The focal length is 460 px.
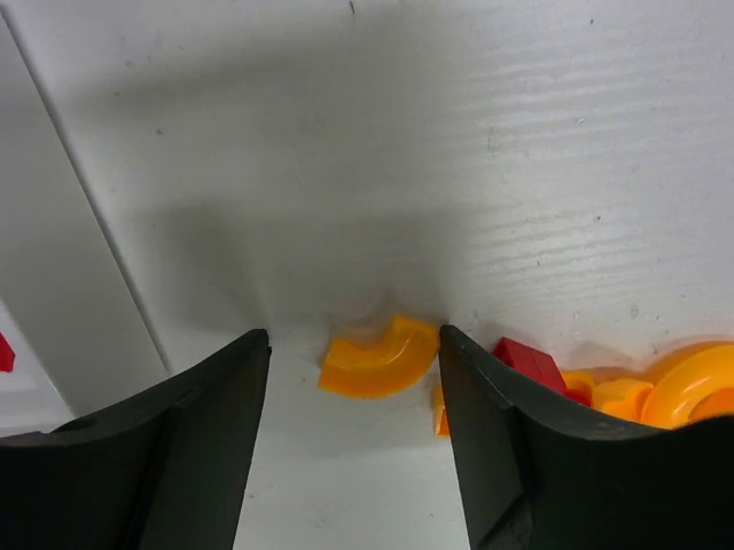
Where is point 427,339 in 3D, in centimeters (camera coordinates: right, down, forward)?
(1.9, 2.0, 14.7)

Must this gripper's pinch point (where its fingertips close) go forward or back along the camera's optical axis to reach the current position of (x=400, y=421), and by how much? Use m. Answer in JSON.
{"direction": "forward", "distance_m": 0.023}

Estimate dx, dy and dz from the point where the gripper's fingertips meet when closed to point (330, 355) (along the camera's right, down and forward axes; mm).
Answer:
(-8, 6, 1)

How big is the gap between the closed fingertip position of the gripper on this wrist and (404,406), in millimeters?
39

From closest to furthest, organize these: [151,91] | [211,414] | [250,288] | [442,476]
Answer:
[211,414] → [151,91] → [250,288] → [442,476]

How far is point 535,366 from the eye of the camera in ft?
0.472

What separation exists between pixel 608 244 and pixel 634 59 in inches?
1.98

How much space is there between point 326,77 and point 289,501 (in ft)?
0.568

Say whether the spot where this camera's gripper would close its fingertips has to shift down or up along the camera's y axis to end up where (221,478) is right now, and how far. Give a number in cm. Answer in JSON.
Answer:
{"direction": "down", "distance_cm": 2.5}

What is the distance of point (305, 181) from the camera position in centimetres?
12.7

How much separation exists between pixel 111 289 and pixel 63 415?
36mm

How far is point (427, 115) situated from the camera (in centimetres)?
11.8

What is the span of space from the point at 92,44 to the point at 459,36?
90 millimetres

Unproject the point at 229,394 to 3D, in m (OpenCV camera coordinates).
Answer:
(-0.033, 0.027, 0.107)

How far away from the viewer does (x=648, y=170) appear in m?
0.123

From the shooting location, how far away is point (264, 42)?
110 millimetres

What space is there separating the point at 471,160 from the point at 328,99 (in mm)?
41

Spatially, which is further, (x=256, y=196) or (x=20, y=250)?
(x=256, y=196)

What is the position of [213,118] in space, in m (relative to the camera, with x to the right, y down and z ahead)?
(-0.041, -0.042, 0.119)

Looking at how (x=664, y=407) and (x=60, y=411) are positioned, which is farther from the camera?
(x=664, y=407)

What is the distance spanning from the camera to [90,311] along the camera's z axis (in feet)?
0.393

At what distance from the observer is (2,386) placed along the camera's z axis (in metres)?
0.162

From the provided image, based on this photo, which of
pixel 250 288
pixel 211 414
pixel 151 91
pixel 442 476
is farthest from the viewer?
pixel 442 476

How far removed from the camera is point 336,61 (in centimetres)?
11.2

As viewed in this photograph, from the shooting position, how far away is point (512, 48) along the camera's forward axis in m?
0.109

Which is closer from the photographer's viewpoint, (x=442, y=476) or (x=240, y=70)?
(x=240, y=70)

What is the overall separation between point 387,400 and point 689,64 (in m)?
0.134
